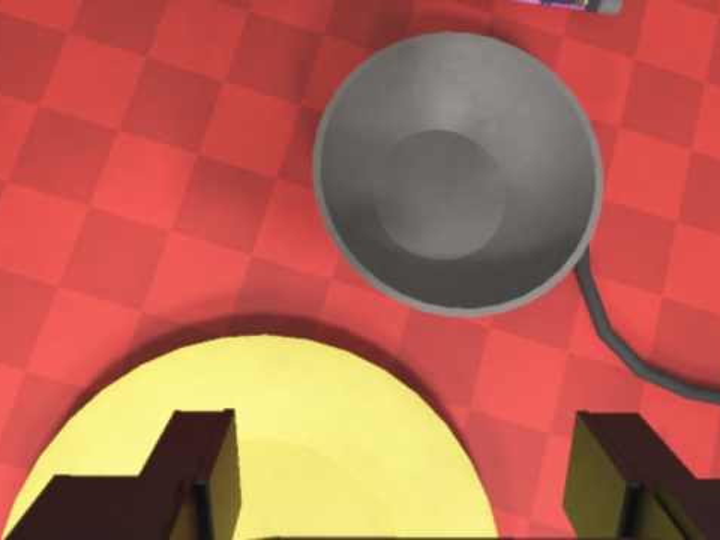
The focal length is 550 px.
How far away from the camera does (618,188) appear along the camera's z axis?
0.831ft

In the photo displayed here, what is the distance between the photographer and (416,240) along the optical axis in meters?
0.237

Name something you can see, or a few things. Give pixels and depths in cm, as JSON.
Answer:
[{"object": "bowl", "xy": [458, 174], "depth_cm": 24.3}]

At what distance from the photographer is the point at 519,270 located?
8.76 inches

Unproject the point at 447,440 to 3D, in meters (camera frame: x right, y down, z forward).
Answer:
(0.034, 0.067, 0.216)

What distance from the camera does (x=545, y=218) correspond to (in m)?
0.230

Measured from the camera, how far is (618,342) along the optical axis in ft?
0.773

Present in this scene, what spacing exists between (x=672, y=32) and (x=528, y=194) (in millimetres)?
117

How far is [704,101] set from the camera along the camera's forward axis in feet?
0.864

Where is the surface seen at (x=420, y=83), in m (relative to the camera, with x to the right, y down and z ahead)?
(0.026, -0.079, 0.232)

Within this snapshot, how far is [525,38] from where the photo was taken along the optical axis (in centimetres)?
26.0

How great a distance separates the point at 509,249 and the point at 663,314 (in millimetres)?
78

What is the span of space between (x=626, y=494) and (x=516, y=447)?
157 mm

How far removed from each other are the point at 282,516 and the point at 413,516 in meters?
0.051

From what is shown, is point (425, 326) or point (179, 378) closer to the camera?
point (179, 378)

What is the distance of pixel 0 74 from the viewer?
0.236 metres
